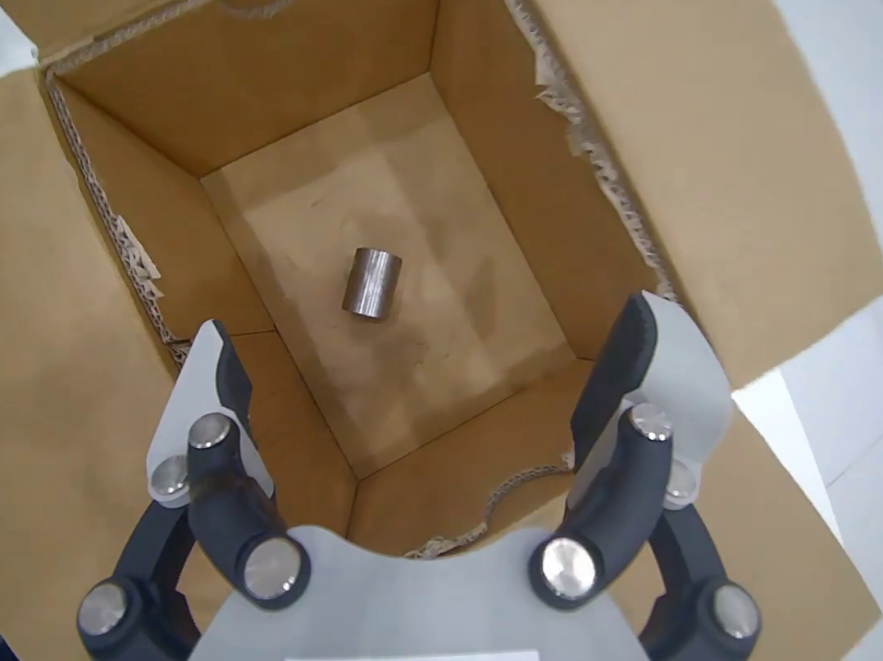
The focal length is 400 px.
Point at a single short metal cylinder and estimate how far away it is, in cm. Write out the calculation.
Location: (372, 282)
Endpoints: (363, 319), (380, 250)
Size in pixels = sqrt((380 - 363)^2 + (319 - 250)^2) = 71 px
True size ≈ 5.3 cm
Depth = focal length * true size / size in pixels = 400 * 5.3 / 71 = 29.9 cm
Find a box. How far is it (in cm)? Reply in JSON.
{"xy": [664, 119], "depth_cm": 19.6}
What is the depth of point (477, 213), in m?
0.346
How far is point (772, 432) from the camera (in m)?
0.375
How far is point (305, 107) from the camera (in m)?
0.309
